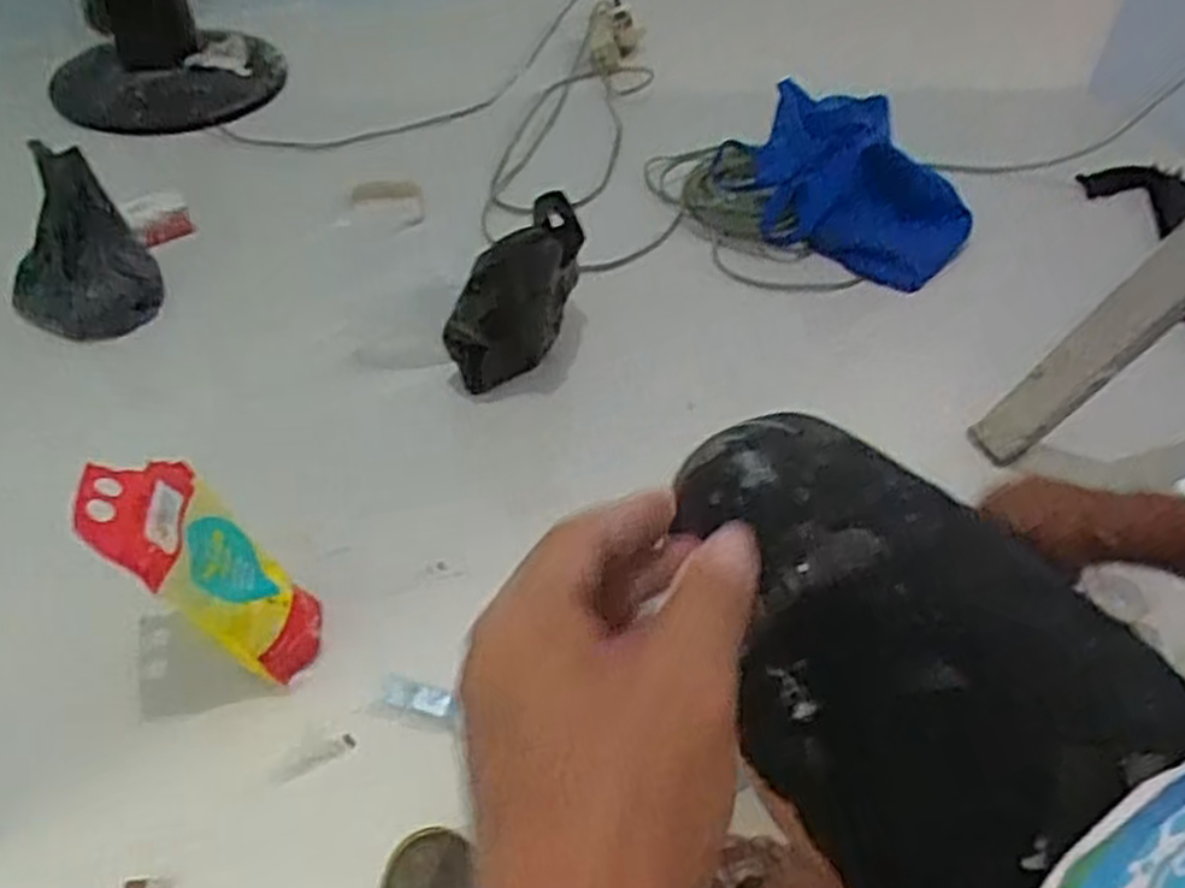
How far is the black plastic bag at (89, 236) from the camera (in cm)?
115.7
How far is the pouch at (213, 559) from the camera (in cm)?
79.8
